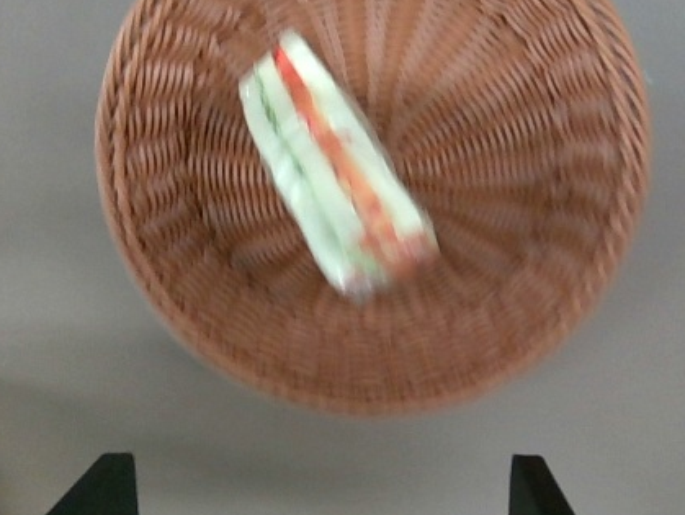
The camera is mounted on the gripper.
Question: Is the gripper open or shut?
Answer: Open

Question: Tell me the distance between the spot at pixel (25, 7) and the basket near (568, 268). In m, please. Reply in plain English.
Answer: Between the spot at pixel (25, 7) and the basket near (568, 268), the distance is 0.346 m.

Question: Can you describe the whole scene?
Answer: A round brown woven basket sits on a plain grey surface, holding what looks like a wrapped sandwich with white, red and green layers. Two dark gripper tips show at the bottom edge of the photo.

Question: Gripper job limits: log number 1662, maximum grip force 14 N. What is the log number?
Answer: 1662

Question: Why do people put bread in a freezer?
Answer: Freezing bread slows spoiling, so it keeps for longer.

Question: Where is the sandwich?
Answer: The sandwich is in the round brown woven basket.

Question: Which of the spot at pixel (25, 7) and the spot at pixel (53, 280) is at the greater distance from the camera? Reply in plain English.
Answer: Of the spot at pixel (25, 7) and the spot at pixel (53, 280), the more distant from the viewpoint is the spot at pixel (53, 280).

Question: Tell me: the basket near (568, 268) or the sandwich near (335, 167), which is nearer the camera? Reply in plain English.
Answer: Out of the basket near (568, 268) and the sandwich near (335, 167), closest to the camera is the sandwich.

Question: Which object lies further away from the lens, the spot at pixel (499, 440) or the spot at pixel (219, 20)? Reply in plain English.
Answer: Out of the spot at pixel (499, 440) and the spot at pixel (219, 20), the one further from the camera is the spot at pixel (499, 440).

